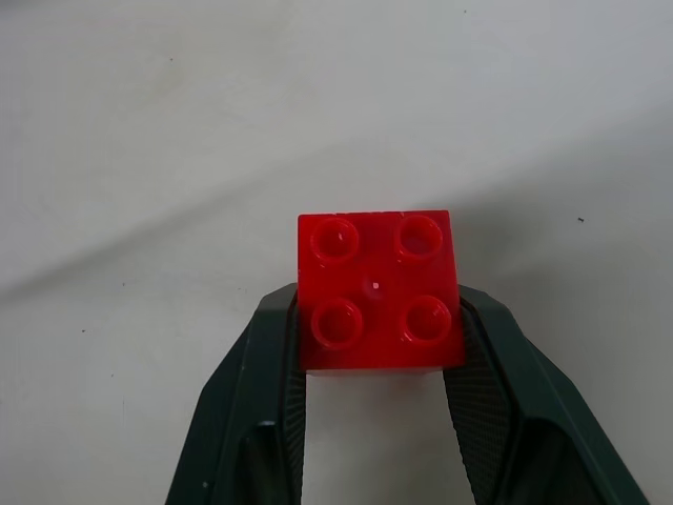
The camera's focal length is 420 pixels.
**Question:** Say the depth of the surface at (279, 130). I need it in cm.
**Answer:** ~12.7 cm

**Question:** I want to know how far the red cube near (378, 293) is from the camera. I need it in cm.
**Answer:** ~7.8 cm

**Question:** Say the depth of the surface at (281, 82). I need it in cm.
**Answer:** ~13.3 cm

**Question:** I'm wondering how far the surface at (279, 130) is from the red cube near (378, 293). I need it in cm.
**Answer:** ~7.1 cm

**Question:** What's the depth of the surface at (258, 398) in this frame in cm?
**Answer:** ~6.1 cm

